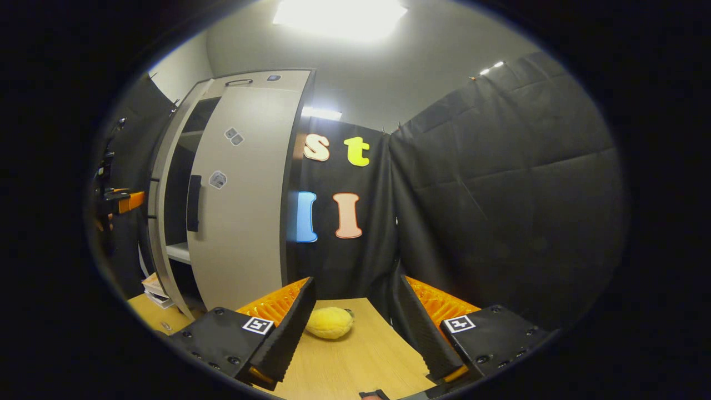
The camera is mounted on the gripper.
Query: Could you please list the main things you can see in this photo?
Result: There is a pale cabinet, black curtains, colourful letter shapes, a yellow object on a wooden surface, ceiling lights and a black-and-orange gripper.
Query: In this image, which is closer: the point at (488, 165) or the point at (360, 154)? Tell me briefly.
Result: Going with the point at (488, 165).
Query: What's the camera depth reading for the yellow plush toy at (329, 323)? No need to be exact. Tell me briefly.
Result: 48 centimeters from the camera.
Query: Depth reading at the point at (466, 145)? No need to be exact. Tell me briefly.
Result: I'd estimate 61 centimeters.
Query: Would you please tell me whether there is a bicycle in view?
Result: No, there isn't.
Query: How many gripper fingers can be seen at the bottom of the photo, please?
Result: Two gripper fingers.
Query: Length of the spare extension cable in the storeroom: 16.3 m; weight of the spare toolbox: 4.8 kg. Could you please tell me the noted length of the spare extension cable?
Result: The spare extension cable is noted as 16.3 m long.
